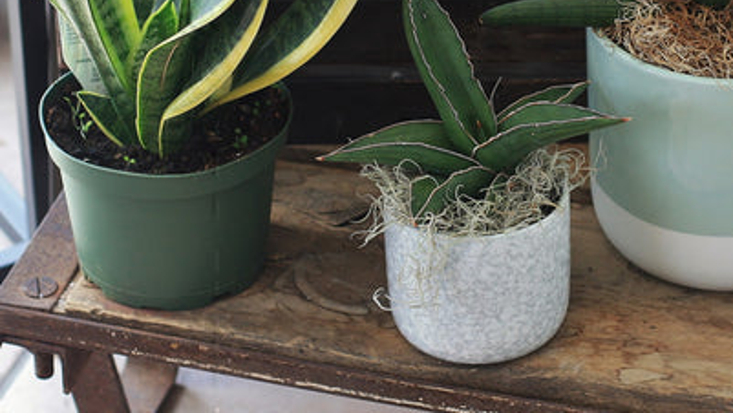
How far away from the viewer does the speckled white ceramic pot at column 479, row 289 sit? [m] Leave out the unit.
1.045

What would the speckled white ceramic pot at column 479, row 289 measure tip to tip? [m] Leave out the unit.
0.103

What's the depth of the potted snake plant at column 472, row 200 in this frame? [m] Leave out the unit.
1.045

